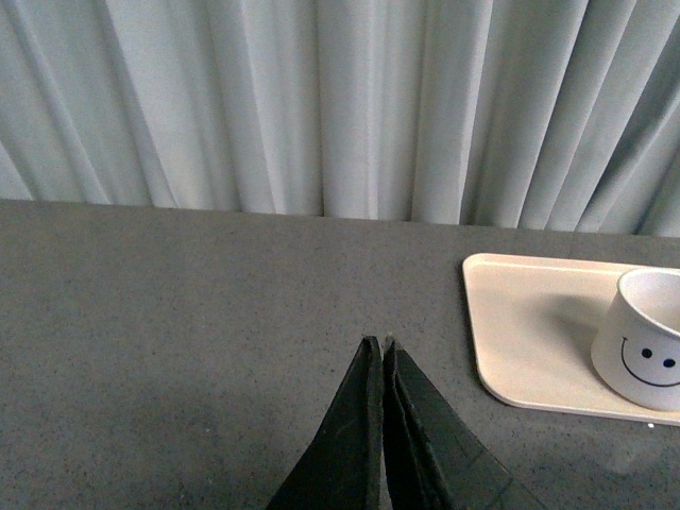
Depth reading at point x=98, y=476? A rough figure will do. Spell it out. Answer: Thirty centimetres.
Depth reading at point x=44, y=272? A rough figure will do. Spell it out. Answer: Fifty-two centimetres.
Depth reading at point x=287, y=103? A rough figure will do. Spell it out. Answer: Fifty-seven centimetres.
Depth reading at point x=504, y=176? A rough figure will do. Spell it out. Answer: Fifty-seven centimetres.
